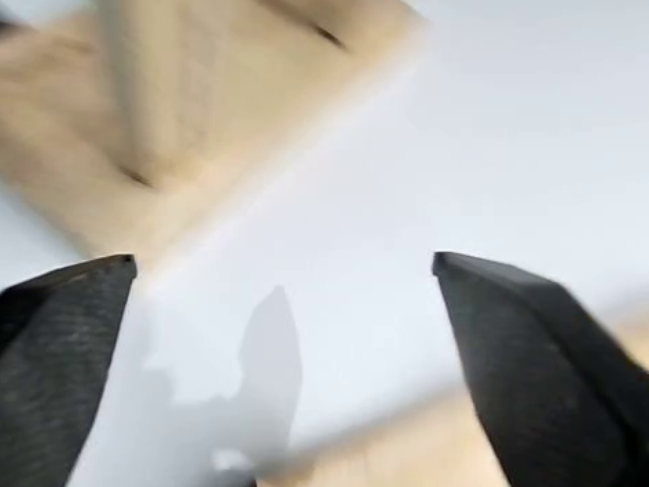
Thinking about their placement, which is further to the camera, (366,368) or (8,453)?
(366,368)

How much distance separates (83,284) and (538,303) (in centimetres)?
8.0

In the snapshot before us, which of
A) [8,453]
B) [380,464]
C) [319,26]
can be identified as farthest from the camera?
[319,26]

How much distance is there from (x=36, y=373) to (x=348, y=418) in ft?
0.341

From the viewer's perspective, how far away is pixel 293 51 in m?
0.217

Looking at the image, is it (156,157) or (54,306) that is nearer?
(54,306)

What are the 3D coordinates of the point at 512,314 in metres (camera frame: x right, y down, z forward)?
(0.031, 0.012, 0.072)

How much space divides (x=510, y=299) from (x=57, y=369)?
2.99 inches

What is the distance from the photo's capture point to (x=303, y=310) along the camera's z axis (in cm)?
16.2

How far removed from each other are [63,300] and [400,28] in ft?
0.864

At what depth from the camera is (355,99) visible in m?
0.232

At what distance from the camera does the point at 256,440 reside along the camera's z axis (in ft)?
0.439

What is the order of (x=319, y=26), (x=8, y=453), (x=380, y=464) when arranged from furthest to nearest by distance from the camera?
1. (x=319, y=26)
2. (x=380, y=464)
3. (x=8, y=453)

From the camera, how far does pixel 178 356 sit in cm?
14.2

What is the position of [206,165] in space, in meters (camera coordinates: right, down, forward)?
(-0.051, -0.034, 0.179)

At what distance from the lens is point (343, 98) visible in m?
0.228

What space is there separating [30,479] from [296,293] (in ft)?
0.365

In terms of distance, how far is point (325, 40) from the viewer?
0.226 metres

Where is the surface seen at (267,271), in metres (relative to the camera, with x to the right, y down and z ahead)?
(-0.023, 0.011, 0.165)

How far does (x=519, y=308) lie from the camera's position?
70 millimetres

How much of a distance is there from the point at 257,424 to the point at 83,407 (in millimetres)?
71

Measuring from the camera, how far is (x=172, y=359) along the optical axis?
141 mm

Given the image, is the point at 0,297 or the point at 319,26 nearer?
the point at 0,297
